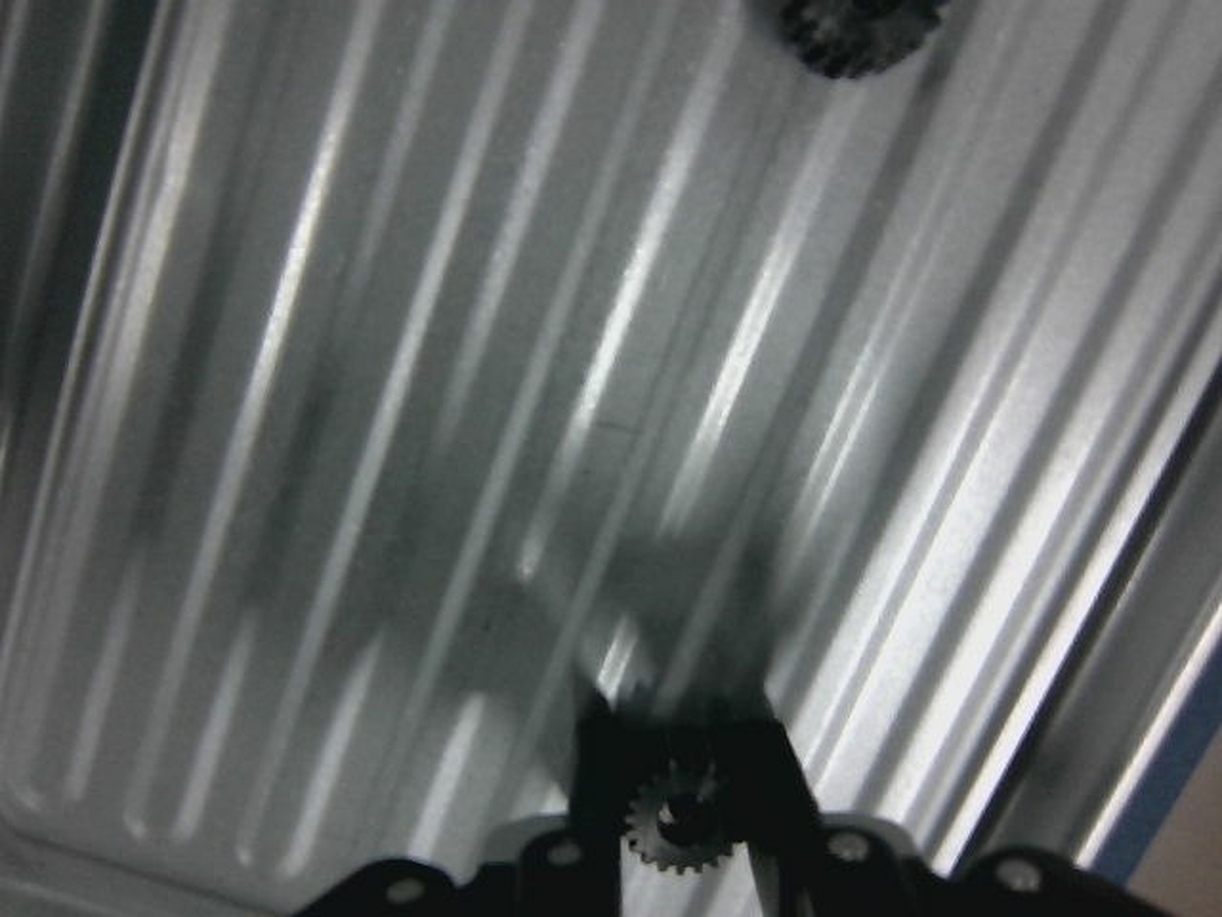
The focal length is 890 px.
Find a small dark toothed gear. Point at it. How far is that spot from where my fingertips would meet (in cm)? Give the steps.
Where the fingertips would meet: at (680, 778), depth: about 16.0 cm
Small dark toothed gear: at (837, 37), depth: about 12.1 cm
Forward = object depth - fingertip depth = 12.1 - 16.0 = -3.9 cm
Right of the fingertips: about 1.9 cm
Down from the fingertips: about -11.5 cm
Straight-line distance = sqrt(forward^2 + right^2 + down^2) = sqrt((-3.9)^2 + 1.9^2 + (-11.5)^2) = 12.3 cm
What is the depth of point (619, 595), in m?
0.15
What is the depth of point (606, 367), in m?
0.14
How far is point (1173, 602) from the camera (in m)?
0.15
